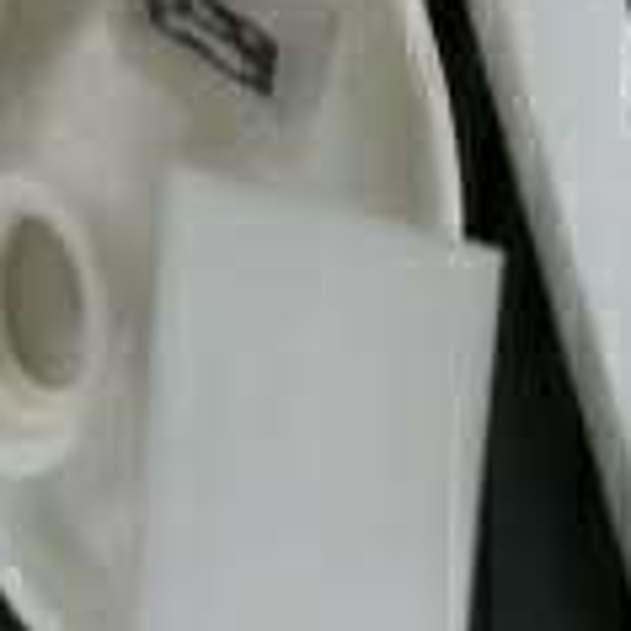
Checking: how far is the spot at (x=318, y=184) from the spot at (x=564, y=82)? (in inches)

2.0 in

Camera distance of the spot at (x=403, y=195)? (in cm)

17.7 cm

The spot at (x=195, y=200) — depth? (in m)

0.089 m

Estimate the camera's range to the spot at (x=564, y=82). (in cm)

15.6 cm

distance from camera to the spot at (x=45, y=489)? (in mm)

181 mm

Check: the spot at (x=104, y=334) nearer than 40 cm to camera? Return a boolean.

true

